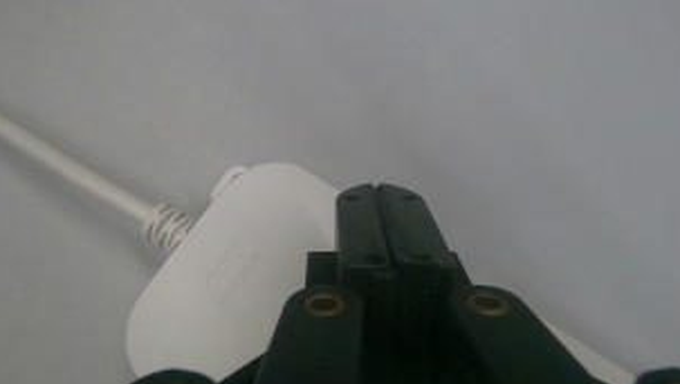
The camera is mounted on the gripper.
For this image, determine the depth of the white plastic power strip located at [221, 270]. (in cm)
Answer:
13 cm
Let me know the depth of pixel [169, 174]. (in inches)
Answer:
7 in
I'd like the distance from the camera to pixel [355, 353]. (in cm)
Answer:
6 cm
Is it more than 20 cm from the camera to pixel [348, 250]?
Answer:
no
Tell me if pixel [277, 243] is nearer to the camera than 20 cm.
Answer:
yes
